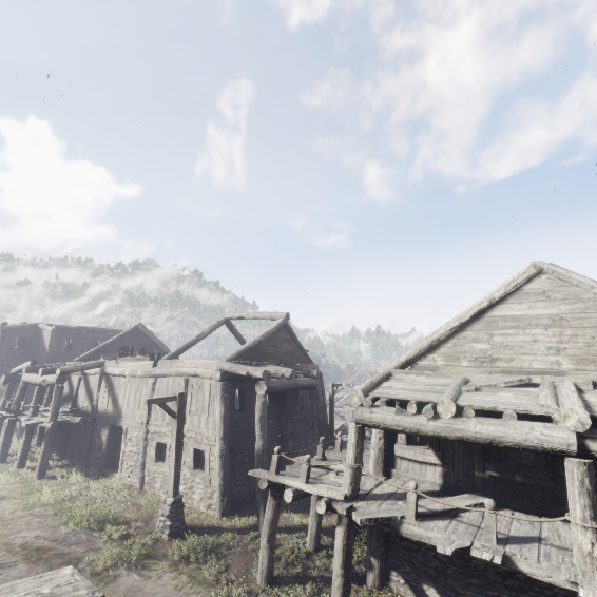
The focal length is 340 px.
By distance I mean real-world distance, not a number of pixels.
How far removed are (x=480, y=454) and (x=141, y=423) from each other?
14.6 m

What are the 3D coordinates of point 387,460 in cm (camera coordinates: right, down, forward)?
(266, 490, 1011)

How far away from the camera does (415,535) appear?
7.23 metres

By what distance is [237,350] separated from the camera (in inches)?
619

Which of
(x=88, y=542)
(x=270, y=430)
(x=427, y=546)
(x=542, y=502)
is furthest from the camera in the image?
(x=270, y=430)

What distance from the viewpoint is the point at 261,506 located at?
1193cm

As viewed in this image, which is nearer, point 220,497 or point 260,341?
point 220,497

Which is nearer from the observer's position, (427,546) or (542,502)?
(542,502)

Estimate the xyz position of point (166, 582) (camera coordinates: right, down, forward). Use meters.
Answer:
(-3.61, 7.77, 8.95)

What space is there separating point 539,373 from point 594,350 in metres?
1.27

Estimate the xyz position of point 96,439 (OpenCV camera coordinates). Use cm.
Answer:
(-1105, 777, 1800)

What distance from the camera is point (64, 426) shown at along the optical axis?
19736 mm

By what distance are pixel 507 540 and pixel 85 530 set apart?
42.1 ft

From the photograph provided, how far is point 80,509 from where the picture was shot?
12602 millimetres

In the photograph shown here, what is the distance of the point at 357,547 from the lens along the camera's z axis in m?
10.7

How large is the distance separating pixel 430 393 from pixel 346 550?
430 centimetres

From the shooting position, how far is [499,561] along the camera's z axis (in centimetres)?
611

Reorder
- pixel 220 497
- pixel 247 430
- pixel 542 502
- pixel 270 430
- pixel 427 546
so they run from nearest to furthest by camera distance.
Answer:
1. pixel 542 502
2. pixel 427 546
3. pixel 220 497
4. pixel 247 430
5. pixel 270 430

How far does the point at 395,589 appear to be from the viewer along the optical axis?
928 centimetres

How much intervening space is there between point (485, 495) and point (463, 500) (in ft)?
2.93

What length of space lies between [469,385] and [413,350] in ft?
7.30

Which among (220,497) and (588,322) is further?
(220,497)

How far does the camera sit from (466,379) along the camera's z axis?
30.9 feet
